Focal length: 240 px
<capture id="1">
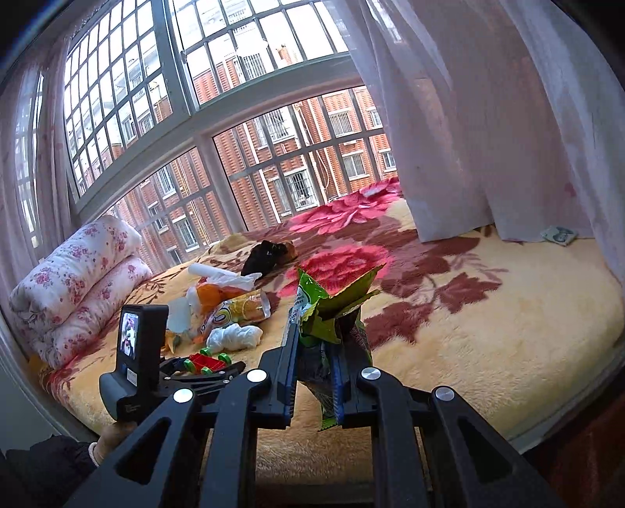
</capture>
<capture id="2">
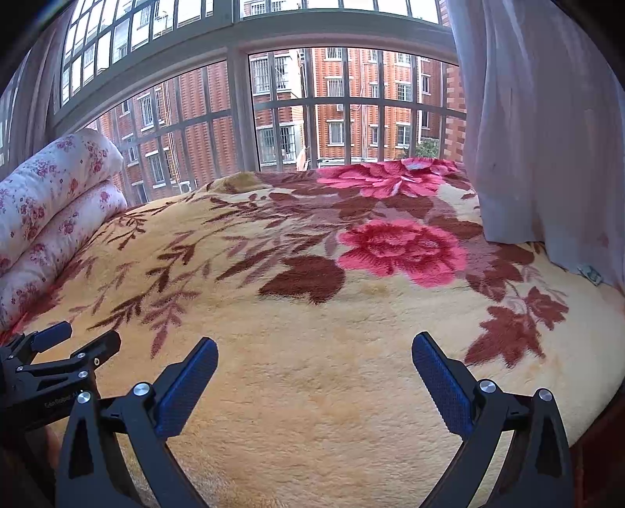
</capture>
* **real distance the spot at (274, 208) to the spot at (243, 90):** 14.4 in
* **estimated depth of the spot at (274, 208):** 18.4 in
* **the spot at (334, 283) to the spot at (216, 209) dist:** 13.6 in
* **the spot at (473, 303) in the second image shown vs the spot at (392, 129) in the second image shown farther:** The spot at (392, 129) in the second image shown
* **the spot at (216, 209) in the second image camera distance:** 19.2 in
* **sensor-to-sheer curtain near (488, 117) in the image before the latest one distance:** 11.0 in
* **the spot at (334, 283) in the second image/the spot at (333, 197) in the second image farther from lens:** The spot at (333, 197) in the second image
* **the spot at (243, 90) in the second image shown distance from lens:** 18.8 in
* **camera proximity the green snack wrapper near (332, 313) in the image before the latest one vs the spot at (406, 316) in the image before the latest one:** The green snack wrapper near (332, 313) in the image before the latest one
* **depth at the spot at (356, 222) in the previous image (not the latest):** 23.2 in
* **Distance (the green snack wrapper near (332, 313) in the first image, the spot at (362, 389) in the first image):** 1.4 in
